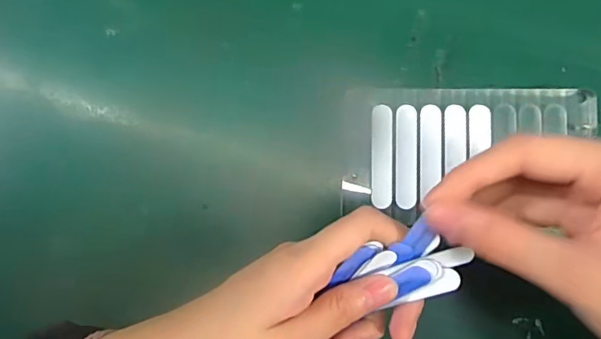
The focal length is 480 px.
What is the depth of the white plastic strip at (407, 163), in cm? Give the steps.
Endpoints: (406, 104), (405, 209)
Physical size ≈ 5.2 cm
Size in the image = √((406 - 405)² + (209 - 104)²) = 105 px
Distance = focal length · physical size / size in the image = 480 · 5.2 / 105 = 23.8 cm
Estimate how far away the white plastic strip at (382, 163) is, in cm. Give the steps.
Endpoints: (382, 104), (381, 209)
Physical size ≈ 5.2 cm
Size in the image = √((382 - 381)² + (209 - 104)²) = 105 px
Distance = focal length · physical size / size in the image = 480 · 5.2 / 105 = 23.8 cm
